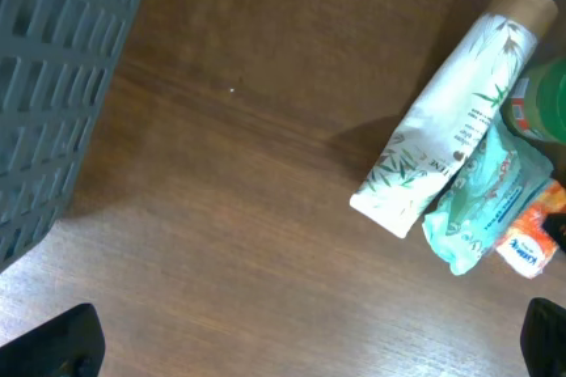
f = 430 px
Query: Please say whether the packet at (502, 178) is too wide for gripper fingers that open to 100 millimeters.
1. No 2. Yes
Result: 1
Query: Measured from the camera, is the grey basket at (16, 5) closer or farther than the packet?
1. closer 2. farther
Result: 1
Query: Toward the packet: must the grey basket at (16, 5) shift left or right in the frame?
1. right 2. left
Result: 1
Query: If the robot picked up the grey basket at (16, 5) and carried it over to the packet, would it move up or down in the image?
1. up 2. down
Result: 2
